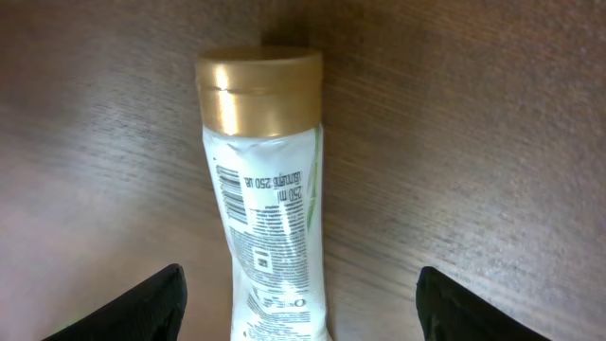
Is the gripper to the left of the tube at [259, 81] in the image?
=> No.
Along the approach direction, how far is the tube past the fingertips?
=> Approx. 1.4 inches.
